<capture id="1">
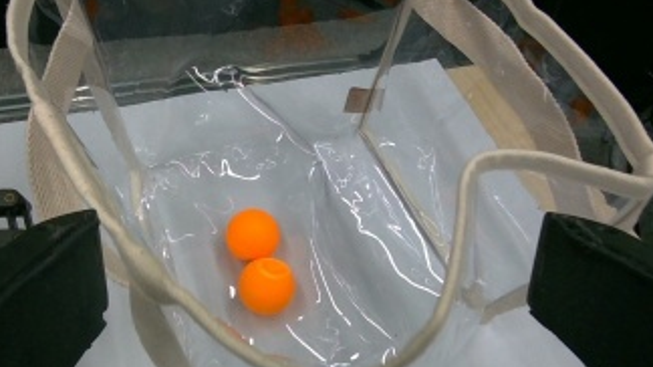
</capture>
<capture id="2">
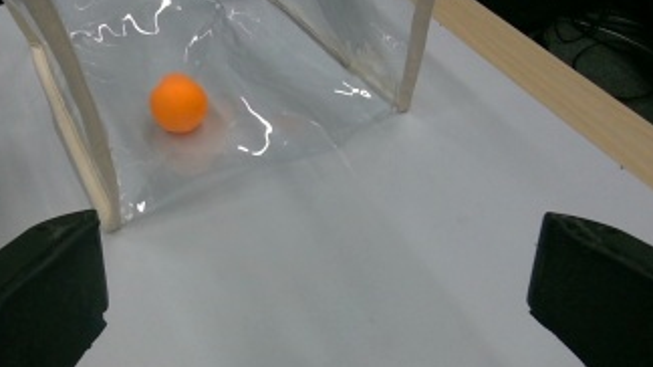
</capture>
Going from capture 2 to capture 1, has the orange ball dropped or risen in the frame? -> Dropped
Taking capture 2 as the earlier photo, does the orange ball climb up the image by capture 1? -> No
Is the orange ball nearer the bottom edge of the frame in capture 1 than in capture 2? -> Yes
